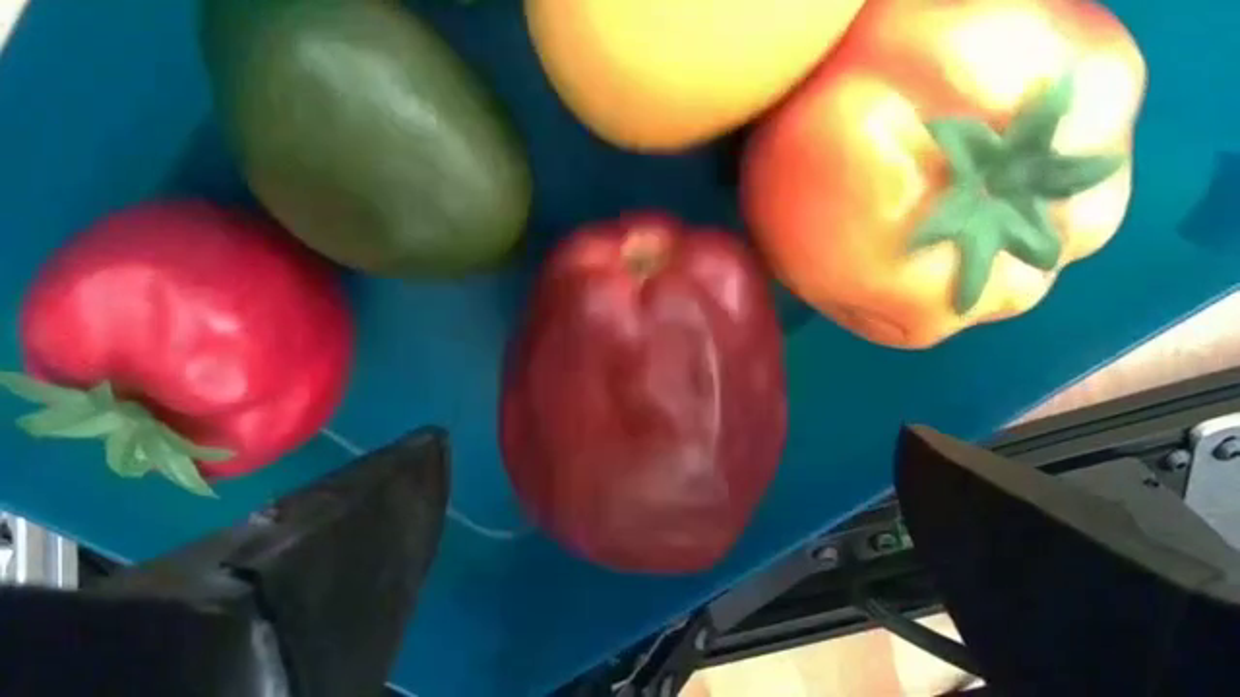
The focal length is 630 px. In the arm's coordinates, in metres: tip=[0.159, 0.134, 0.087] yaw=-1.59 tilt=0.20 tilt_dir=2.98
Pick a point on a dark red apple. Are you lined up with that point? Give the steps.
Dark red apple: at (646, 395)
Where the gripper would land: (669, 367)
Offset right in the picture ≈ -0.005 m
Offset up in the picture ≈ -0.007 m
Picture right, in the arm's axes = (cos(yaw), sin(yaw)) = (cos(-1.59), sin(-1.59)) = (-0.019, -1.000)
Picture up, in the arm's axes = (-sin(yaw), cos(yaw)) = (1.000, -0.019)
Move = offset right × picture right + offset up × picture up = -0.005 × (-0.019, -1.000) + (-0.007) × (1.000, -0.019) = (-0.007, 0.005) m
Target = tip + move = (0.159, 0.134) + (-0.007, 0.005) = (0.152, 0.139) m
Length of the move = √((-0.007)² + 0.005²) = 0.009 m
Lined up (within 0.02 m)? 0.009 < 0.02, so yes
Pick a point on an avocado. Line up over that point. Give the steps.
Avocado: at (369, 126)
Where the gripper would land: (669, 367)
Offset right in the picture ≈ -0.059 m
Offset up in the picture ≈ 0.046 m
Picture right, in the arm's axes = (cos(yaw), sin(yaw)) = (cos(-1.59), sin(-1.59)) = (-0.019, -1.000)
Picture up, in the arm's axes = (-sin(yaw), cos(yaw)) = (1.000, -0.019)
Move = offset right × picture right + offset up × picture up = -0.059 × (-0.019, -1.000) + 0.046 × (1.000, -0.019) = (0.047, 0.058) m
Target = tip + move = (0.159, 0.134) + (0.047, 0.058) = (0.206, 0.192) m
Length of the move = √(0.047² + 0.058²) = 0.075 m
Already lined up (within 0.02 m)? 0.075 ≥ 0.02, so no
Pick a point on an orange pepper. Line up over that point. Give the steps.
Orange pepper: at (952, 165)
Where the gripper would land: (669, 367)
Offset right in the picture ≈ 0.052 m
Offset up in the picture ≈ 0.041 m
Picture right, in the arm's axes = (cos(yaw), sin(yaw)) = (cos(-1.59), sin(-1.59)) = (-0.019, -1.000)
Picture up, in the arm's axes = (-sin(yaw), cos(yaw)) = (1.000, -0.019)
Move = offset right × picture right + offset up × picture up = 0.052 × (-0.019, -1.000) + 0.041 × (1.000, -0.019) = (0.040, -0.053) m
Target = tip + move = (0.159, 0.134) + (0.040, -0.053) = (0.199, 0.081) m
Length of the move = √(0.040² + (-0.053)²) = 0.066 m
Already lined up (within 0.02 m)? 0.066 ≥ 0.02, so no
